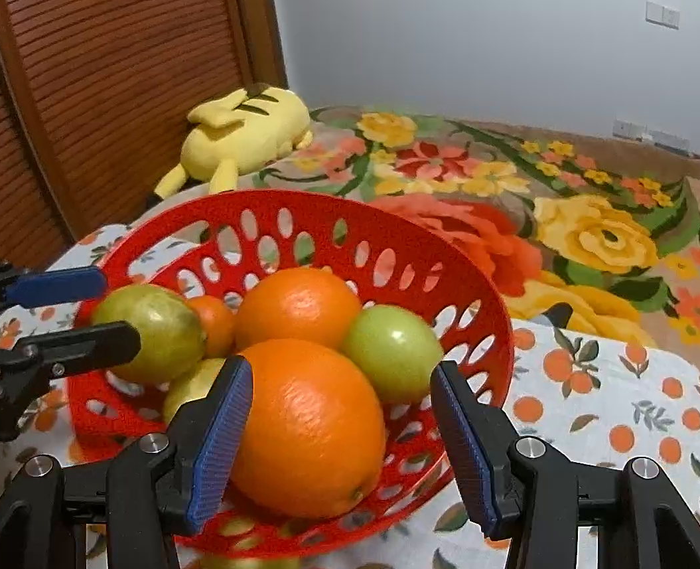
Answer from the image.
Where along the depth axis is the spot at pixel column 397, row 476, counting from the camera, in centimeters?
17.5 centimeters
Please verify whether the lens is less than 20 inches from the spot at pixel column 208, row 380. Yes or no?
yes
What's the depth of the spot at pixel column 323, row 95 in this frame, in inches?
84.2 inches
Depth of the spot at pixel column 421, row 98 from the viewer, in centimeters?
191.9 centimeters
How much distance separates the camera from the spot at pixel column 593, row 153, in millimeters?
1006 millimeters
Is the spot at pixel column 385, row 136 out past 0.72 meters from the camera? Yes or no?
yes
